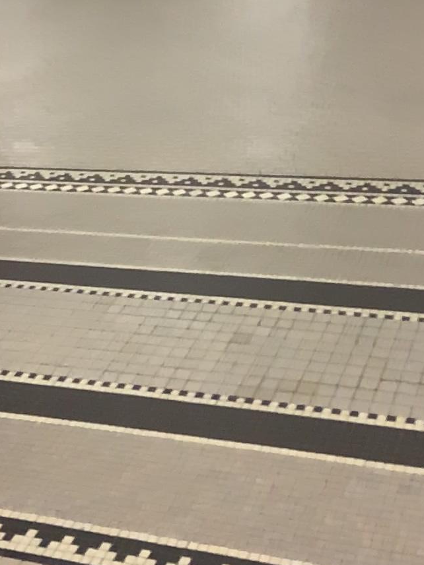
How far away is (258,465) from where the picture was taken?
221 cm

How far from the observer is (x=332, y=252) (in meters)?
3.04

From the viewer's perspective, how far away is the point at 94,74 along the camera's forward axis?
15.8 ft

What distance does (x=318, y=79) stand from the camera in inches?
175

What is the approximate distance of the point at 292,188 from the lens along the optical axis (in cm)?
348

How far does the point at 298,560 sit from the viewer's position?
1941mm

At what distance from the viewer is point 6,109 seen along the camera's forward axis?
4.51 m

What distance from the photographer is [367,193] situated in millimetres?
3376

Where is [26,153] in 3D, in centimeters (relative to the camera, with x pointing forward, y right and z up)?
(406, -73, 50)

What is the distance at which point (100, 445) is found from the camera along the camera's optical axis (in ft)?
7.65

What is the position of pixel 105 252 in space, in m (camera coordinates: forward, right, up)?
(3.21, -0.33, 0.09)

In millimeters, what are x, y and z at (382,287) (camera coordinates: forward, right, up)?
(2819, 455, -11)
